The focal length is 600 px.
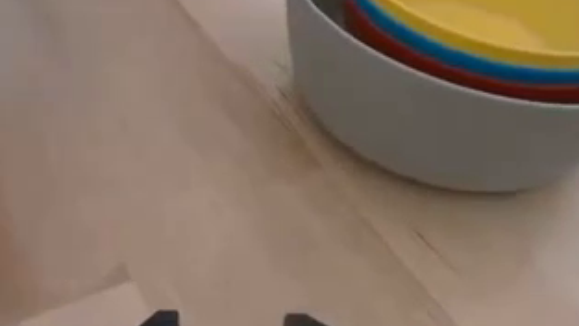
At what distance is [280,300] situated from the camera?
8.17 inches

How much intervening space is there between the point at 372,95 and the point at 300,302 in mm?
78

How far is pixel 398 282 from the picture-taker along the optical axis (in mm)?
222

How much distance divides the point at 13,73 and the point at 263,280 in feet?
0.531

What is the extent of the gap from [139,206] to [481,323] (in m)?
0.131

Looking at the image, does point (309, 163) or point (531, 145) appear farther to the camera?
point (309, 163)

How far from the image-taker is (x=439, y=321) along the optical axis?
0.213 metres

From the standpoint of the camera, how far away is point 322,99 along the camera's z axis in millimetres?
248

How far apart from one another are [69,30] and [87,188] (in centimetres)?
11.4

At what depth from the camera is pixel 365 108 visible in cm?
23.2

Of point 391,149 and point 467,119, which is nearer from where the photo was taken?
point 467,119

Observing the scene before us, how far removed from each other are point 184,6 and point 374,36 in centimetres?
13.2

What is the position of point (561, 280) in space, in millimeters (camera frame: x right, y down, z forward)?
(98, 44, 235)

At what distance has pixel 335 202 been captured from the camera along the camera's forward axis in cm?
24.5

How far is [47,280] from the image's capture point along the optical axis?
19.8 cm

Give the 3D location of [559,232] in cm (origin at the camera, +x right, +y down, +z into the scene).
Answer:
(10.4, 2.8, 25.2)

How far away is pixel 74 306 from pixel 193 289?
4.1 cm

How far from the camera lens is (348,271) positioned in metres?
0.222

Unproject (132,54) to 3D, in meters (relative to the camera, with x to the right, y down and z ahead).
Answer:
(-0.079, -0.054, 0.298)

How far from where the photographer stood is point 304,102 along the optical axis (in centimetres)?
28.8
